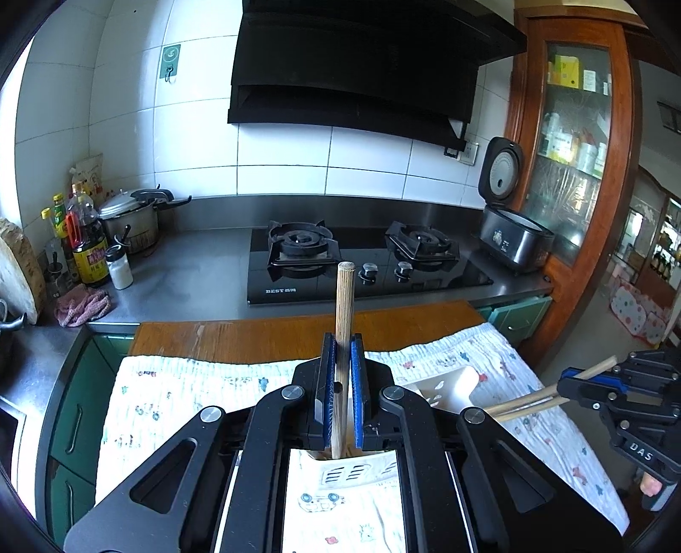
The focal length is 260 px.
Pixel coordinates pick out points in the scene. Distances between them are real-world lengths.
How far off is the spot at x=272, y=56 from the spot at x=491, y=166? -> 89 cm
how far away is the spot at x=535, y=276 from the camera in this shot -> 88 cm
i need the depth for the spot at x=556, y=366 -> 108 cm
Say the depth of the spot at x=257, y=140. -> 78 cm
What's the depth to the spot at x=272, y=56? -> 56 cm
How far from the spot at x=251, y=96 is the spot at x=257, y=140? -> 17 cm
